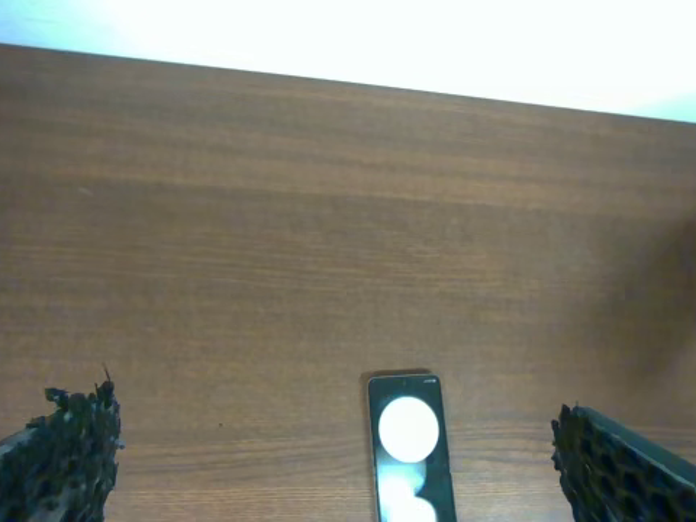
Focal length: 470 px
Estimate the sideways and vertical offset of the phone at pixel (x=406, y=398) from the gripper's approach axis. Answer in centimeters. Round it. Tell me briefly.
Move 6 centimetres to the right and 24 centimetres down.
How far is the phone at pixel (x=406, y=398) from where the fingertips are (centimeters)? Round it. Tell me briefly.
Around 36 centimetres to the phone.
